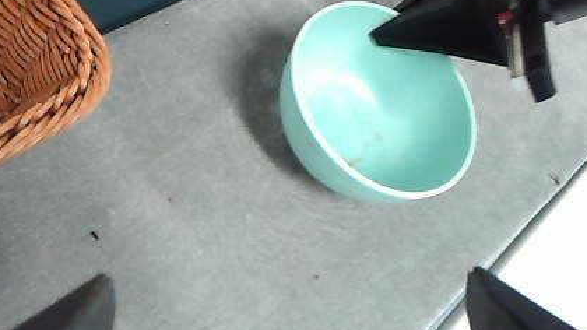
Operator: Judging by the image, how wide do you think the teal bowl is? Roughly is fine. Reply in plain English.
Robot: Looks like 11 cm.
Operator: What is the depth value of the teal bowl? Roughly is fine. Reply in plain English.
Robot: The depth is 41 cm.
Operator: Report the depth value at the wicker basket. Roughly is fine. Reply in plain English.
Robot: Depth: 33 cm.
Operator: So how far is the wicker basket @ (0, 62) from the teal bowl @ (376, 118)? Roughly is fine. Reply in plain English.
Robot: Looks like 22 cm.
